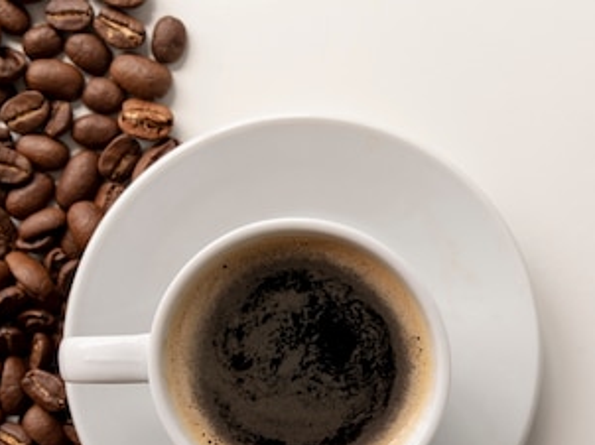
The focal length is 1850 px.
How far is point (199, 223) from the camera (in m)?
0.462
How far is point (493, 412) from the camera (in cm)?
47.1
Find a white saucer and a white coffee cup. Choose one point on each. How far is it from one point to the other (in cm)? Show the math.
White saucer: pixel (365, 205), depth ≈ 46.3 cm
White coffee cup: pixel (288, 365), depth ≈ 44.4 cm
Gap in the image plane ≈ 4.3 cm
Depth gap = 46.3 - 44.4 = 1.9 cm
Distance = √(gap in the image plane² + depth gap²) = √(4.3² + 1.9²) = 4.7 cm
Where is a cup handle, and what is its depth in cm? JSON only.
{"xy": [105, 359], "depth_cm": 42.0}
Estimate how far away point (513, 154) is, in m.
0.507
